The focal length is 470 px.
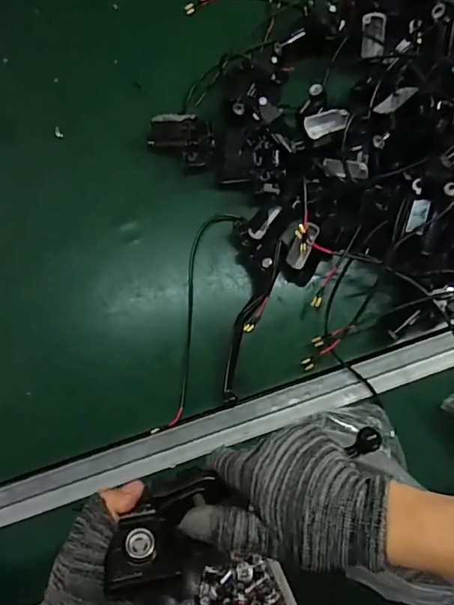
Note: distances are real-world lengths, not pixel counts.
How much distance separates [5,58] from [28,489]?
1.620 feet

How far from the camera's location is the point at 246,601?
42.6cm

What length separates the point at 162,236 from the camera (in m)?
0.540

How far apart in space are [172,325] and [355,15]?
0.416m

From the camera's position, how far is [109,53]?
56.0cm

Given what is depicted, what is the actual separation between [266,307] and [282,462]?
0.801ft

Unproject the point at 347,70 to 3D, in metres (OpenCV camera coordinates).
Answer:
(0.144, -0.277, 0.555)

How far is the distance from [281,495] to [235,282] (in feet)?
0.920

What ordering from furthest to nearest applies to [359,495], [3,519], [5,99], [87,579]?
[5,99], [3,519], [359,495], [87,579]

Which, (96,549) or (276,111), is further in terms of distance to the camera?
(276,111)

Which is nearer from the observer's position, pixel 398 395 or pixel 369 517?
pixel 369 517

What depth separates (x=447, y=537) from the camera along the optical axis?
0.897ft

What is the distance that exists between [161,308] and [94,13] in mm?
361

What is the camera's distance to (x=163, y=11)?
22.23 inches

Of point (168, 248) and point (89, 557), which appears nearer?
point (89, 557)

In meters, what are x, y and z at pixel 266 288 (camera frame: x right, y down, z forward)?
(0.043, -0.015, 0.513)

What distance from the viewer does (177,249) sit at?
534 millimetres

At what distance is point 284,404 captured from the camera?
20.31 inches

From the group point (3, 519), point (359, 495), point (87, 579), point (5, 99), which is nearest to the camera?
point (87, 579)

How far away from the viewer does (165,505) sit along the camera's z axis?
1.072 feet

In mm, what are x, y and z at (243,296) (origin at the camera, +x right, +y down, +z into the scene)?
(19, -6, 537)

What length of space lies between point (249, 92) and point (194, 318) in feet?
0.854

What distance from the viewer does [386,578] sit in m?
0.400
